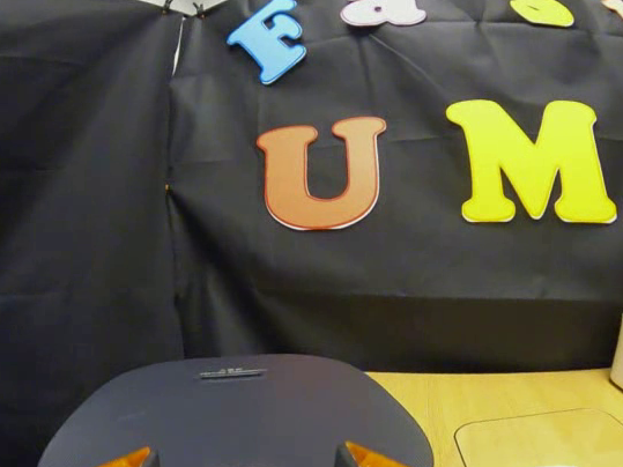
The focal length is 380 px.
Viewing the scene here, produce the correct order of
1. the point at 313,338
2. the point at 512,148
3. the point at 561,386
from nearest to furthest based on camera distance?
1. the point at 561,386
2. the point at 512,148
3. the point at 313,338

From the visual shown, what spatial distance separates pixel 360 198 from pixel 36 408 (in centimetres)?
94.5

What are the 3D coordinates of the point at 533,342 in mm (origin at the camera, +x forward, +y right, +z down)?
(608, 452, 215)

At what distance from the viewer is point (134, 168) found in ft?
2.898

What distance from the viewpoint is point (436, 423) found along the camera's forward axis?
452mm

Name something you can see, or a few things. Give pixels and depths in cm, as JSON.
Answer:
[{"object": "rice cooker", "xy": [235, 459], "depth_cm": 12.2}, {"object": "wooden table", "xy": [431, 401], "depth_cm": 53.2}]

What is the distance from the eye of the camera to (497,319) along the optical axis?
632 mm

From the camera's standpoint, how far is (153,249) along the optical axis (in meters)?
0.888

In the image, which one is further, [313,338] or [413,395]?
[313,338]

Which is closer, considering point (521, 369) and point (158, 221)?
point (521, 369)

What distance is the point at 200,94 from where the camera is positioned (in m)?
0.958

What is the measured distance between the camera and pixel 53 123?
0.718 meters

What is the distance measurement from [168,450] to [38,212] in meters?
0.826

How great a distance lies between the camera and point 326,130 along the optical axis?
81.8 cm

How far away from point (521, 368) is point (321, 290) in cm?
46.7

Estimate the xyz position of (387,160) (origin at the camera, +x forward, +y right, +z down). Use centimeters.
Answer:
(74.9, 16.1, -17.7)

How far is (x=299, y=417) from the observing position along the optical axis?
0.159 metres

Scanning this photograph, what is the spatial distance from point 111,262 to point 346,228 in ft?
1.858
